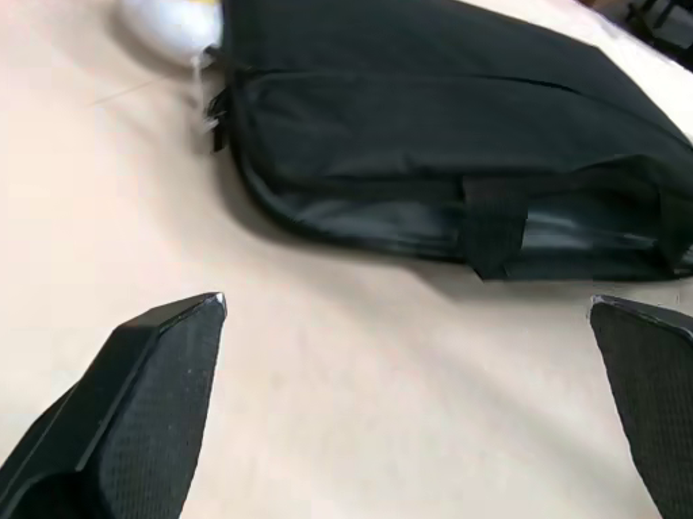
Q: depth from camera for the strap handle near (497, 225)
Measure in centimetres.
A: 27.1 centimetres
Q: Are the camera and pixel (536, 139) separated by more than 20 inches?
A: no
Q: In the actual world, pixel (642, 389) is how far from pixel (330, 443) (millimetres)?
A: 147 millimetres
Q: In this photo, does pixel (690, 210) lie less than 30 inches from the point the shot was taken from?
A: yes
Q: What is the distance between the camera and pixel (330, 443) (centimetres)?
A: 21.0 centimetres
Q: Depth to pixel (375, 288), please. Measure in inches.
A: 10.7 inches
